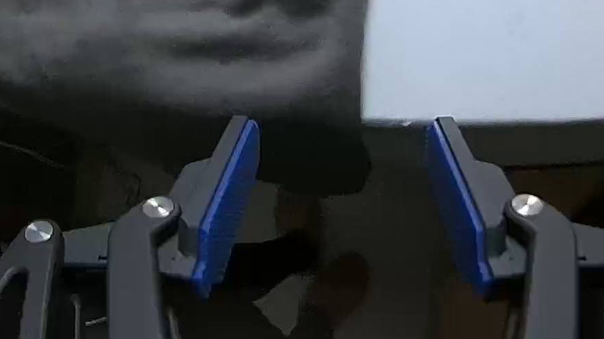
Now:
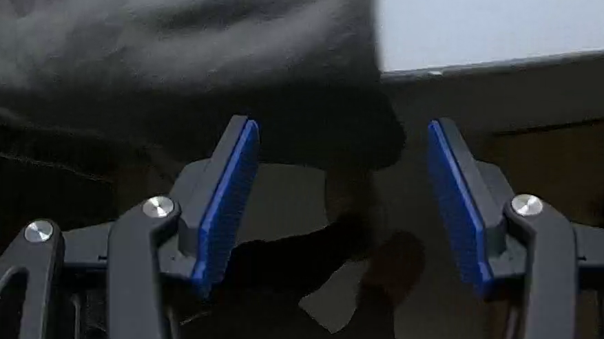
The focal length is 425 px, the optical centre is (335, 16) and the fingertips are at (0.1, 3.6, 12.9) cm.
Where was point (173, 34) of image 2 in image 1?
[181, 60]
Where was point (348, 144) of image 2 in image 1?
[324, 171]
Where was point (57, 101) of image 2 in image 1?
[56, 102]
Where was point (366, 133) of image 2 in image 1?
[342, 164]
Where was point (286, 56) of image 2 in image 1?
[284, 95]
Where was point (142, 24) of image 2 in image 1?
[152, 47]
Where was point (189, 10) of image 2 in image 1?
[197, 42]
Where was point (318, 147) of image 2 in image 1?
[301, 170]
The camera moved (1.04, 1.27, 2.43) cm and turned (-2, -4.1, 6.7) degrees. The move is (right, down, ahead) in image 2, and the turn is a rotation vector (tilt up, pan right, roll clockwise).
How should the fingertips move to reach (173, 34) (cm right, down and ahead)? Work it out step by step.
Same point in image 1: (181, 60)
Lens distortion: small
Without the rotation = (181, 60) rotated by (2, 4.1, -6.7) degrees = (220, 60)
Parallax in x = 220 - 173 = 47 px
Pixels from centre = 220 - 335 = -115 px
Depth = (focal length * move right - pixels from centre * move ahead) / parallax = (425 * 1.04 - (-115) * 2.43) / 47 = (442 - (-279.45)) / 47 = 721.45 / 47 = 15.4 cm
Right of the camera: about -6.2 cm
Down from the camera: about 0.7 cm
From the fingertips = (right, down, depth) - fingertips = (-6.2, 0.7, 15.4) - (0.1, 3.6, 12.9) = (-6.3, -2.9, 2.5) cm
Between the fingers? no
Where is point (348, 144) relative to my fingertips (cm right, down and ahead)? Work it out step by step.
Same point in image 1: (324, 171)
Lens distortion: small
Without the rotation = (324, 171) rotated by (2, 4.1, -6.7) degrees = (371, 153)
Parallax in x = 371 - 348 = 23 px
Pixels from centre = 371 - 335 = 36 px
Depth = (focal length * move right - pixels from centre * move ahead) / parallax = (425 * 1.04 - 36 * 2.43) / 23 = (442 - 87.48) / 23 = 354.52 / 23 = 15.4 cm
Right of the camera: about 0.5 cm
Down from the camera: about 4.8 cm
From the fingertips = (right, down, depth) - fingertips = (0.5, 4.8, 15.4) - (0.1, 3.6, 12.9) = (0.4, 1.2, 2.5) cm
Between the fingers? no
